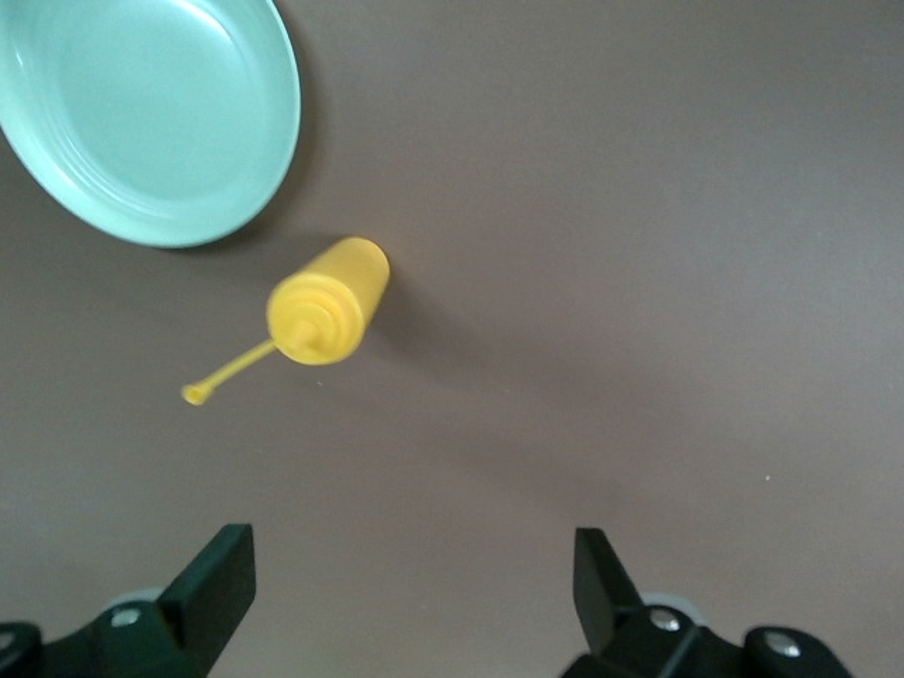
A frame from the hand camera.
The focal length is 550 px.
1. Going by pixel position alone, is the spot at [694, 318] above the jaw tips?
Yes.
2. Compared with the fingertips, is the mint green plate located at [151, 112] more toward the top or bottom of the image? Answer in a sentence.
The mint green plate located at [151, 112] is closer to the top edge than the fingertips.
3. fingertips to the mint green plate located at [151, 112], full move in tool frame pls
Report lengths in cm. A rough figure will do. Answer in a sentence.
The mint green plate is 19 cm left, 19 cm up and 23 cm forward.
